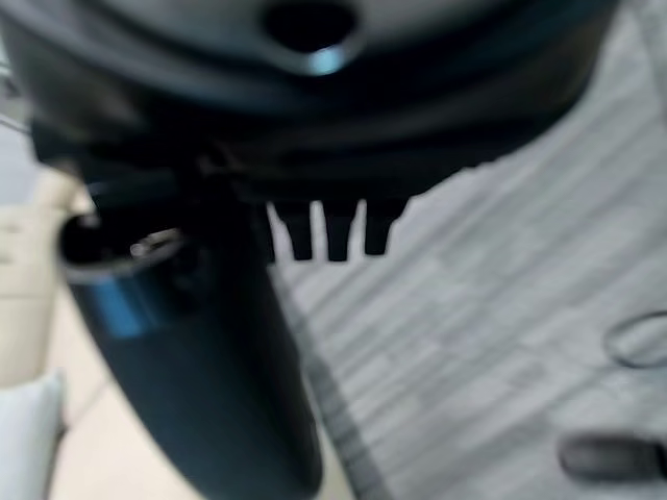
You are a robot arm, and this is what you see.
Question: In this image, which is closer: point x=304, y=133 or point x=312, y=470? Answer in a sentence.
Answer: Point x=304, y=133 is closer.

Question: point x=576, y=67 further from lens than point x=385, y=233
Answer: no

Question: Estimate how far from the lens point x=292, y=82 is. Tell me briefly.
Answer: Roughly 4.3 centimetres.

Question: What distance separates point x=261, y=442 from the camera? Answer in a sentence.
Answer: I'd say 6.6 centimetres.

